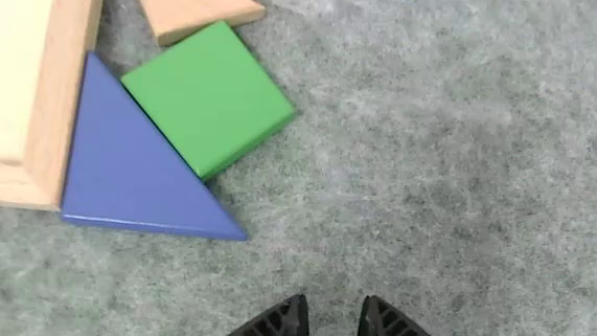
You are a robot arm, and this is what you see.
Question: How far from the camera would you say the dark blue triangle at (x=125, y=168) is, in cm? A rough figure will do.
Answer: 13

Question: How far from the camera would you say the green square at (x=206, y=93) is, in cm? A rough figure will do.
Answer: 14

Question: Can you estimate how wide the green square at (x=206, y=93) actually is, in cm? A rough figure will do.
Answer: 4

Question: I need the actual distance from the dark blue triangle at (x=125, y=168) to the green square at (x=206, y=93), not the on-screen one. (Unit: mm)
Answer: 31

